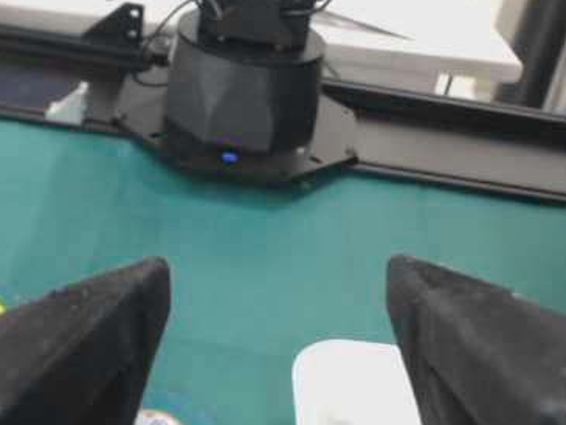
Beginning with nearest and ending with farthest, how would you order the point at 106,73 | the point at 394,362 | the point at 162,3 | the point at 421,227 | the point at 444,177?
the point at 394,362, the point at 421,227, the point at 444,177, the point at 106,73, the point at 162,3

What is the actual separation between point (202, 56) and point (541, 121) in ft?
1.23

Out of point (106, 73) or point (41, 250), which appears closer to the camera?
point (41, 250)

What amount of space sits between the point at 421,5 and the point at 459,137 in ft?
2.27

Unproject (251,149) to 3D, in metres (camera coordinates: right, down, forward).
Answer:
(-0.025, -0.050, 0.802)

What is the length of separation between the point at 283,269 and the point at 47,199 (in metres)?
0.18

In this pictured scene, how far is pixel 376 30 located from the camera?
1447mm

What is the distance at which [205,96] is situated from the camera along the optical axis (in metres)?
0.79

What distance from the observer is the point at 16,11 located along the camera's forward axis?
1251mm

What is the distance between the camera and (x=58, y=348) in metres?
0.11

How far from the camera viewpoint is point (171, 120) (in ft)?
2.71

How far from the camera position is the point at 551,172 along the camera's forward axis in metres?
0.92

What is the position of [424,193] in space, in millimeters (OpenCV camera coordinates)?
(117, -16, 833)

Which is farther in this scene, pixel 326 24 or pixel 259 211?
pixel 326 24

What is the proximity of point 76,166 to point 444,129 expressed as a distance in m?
0.37

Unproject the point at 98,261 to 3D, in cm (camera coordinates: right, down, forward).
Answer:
(-12.1, 3.2, 66.1)

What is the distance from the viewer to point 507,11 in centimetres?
293.6

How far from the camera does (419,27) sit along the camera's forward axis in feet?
4.91

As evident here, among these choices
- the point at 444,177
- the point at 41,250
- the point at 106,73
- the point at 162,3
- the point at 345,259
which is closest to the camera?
the point at 41,250

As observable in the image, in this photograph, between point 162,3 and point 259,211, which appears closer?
point 259,211

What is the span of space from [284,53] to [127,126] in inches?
5.43

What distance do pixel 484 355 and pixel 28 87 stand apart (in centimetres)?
81.9

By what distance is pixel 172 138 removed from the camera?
0.80 metres
